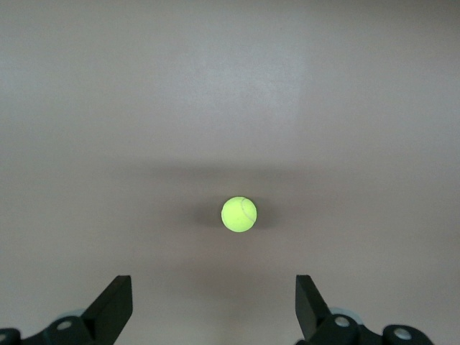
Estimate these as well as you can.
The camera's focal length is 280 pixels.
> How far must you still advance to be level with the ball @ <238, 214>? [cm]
roughly 30.5 cm
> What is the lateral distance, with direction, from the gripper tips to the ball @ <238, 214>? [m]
0.021 m to the right
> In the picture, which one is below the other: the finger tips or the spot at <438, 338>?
the spot at <438, 338>
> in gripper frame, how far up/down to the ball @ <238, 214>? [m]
0.030 m down
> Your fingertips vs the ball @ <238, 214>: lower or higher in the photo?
lower
